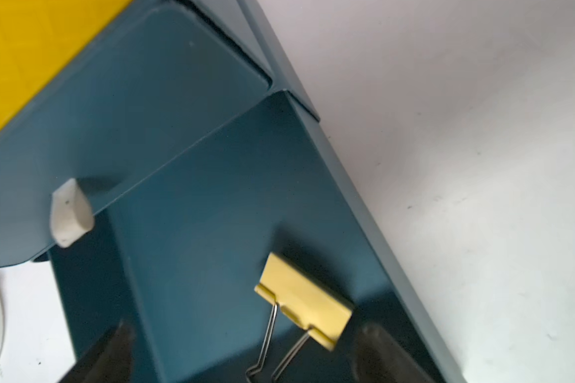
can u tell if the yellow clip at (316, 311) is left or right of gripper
right
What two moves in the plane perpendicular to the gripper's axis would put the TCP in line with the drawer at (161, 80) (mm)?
left by 26; up by 60
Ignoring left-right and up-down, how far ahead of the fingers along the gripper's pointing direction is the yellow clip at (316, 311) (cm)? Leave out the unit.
6.4
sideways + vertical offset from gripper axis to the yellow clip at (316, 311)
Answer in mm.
right by 40; down by 65
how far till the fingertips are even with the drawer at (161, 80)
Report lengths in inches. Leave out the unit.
1.6
